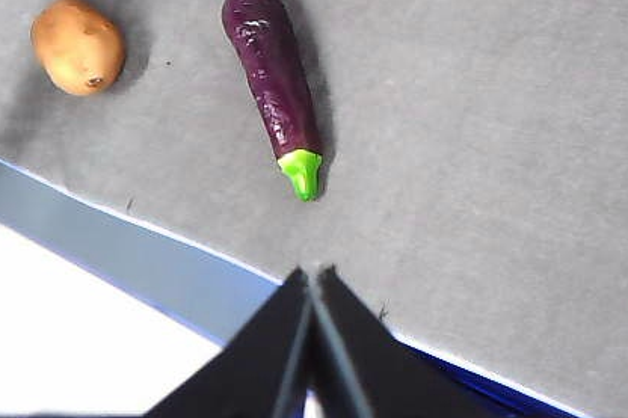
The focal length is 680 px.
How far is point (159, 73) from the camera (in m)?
0.539
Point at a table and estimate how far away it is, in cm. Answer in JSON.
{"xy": [548, 94], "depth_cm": 39.6}
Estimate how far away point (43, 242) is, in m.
0.551
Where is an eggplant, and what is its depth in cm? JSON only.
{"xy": [273, 82], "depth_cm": 44.7}
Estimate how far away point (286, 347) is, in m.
0.097
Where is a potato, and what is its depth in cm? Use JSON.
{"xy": [79, 47], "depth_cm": 51.5}
